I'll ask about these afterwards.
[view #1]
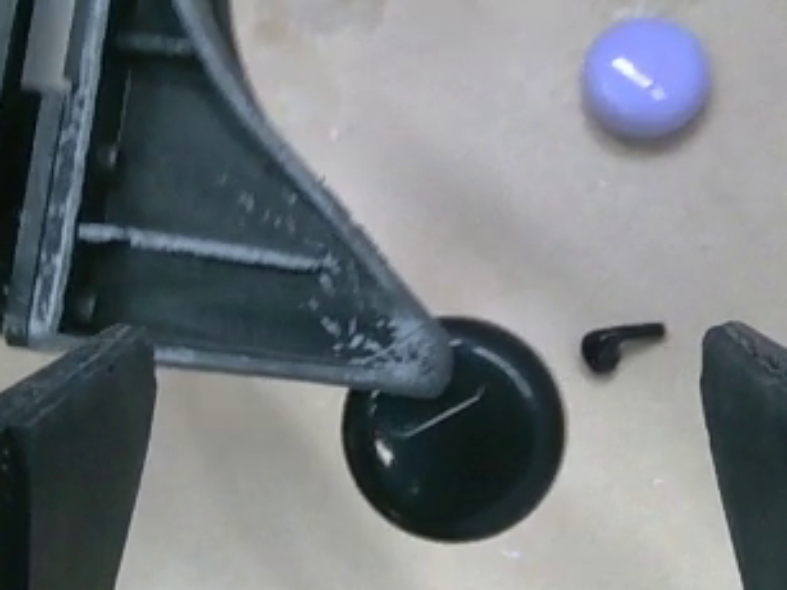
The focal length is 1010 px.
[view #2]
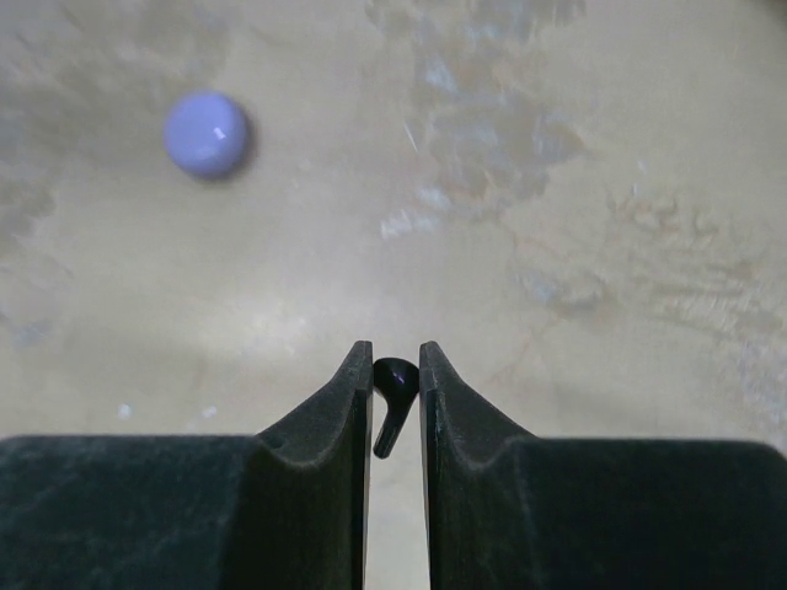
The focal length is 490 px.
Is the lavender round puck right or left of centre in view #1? right
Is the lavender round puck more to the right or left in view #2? left
